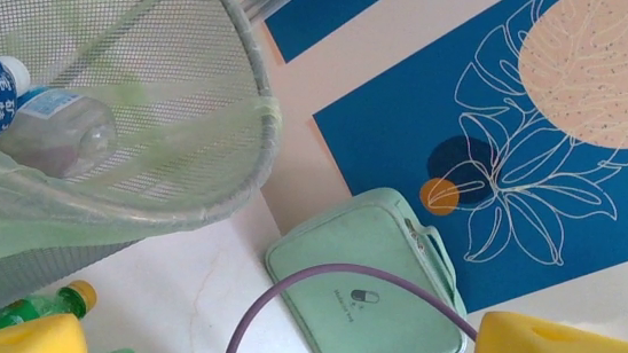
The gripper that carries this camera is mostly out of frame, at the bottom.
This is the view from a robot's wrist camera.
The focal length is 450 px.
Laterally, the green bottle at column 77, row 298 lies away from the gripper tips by 170 mm to the left.
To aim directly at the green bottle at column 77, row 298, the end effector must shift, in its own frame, down.
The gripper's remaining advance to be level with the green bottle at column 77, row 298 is 227 mm.
